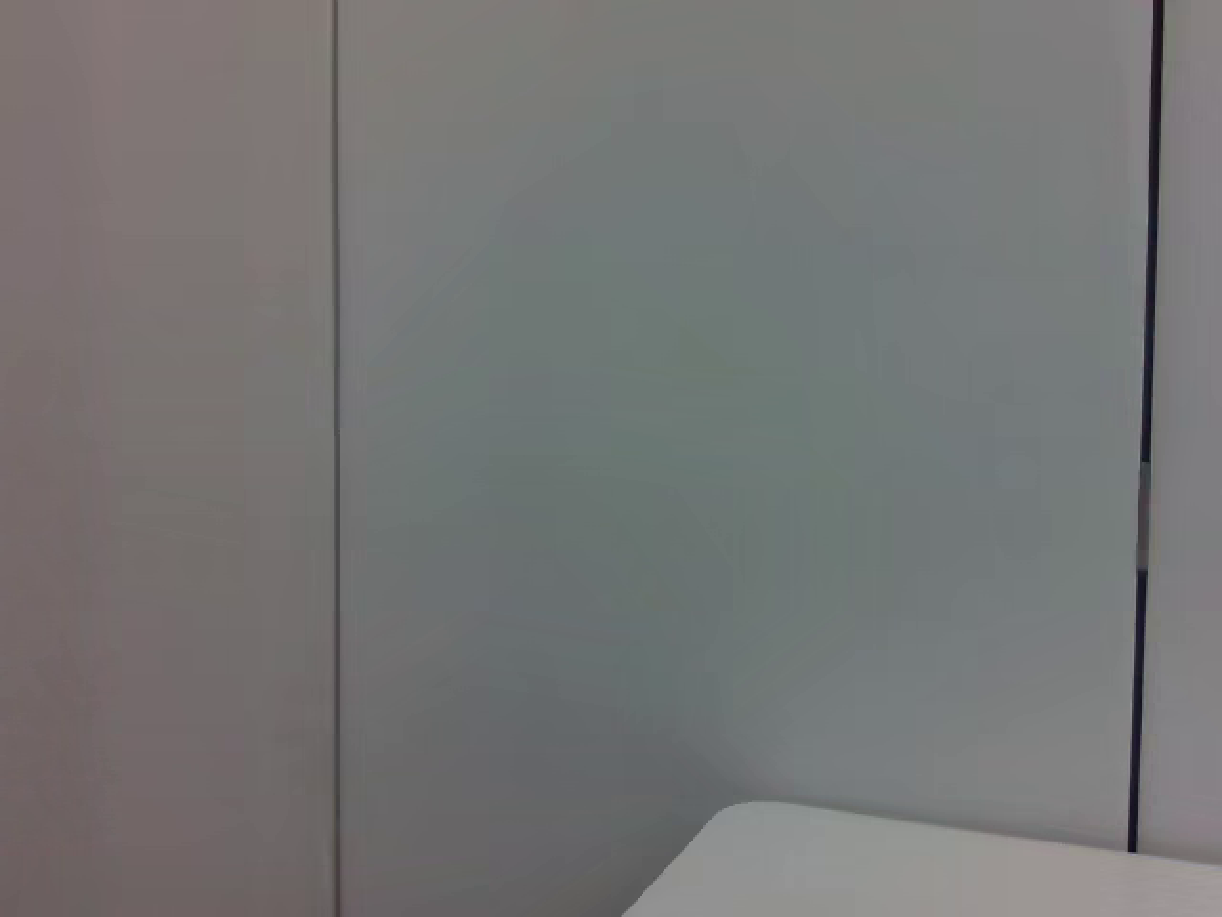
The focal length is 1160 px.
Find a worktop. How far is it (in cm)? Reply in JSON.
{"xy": [917, 870], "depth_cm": 50.4}
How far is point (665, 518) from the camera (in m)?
0.573
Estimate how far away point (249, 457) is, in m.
0.653
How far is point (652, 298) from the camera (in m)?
0.565
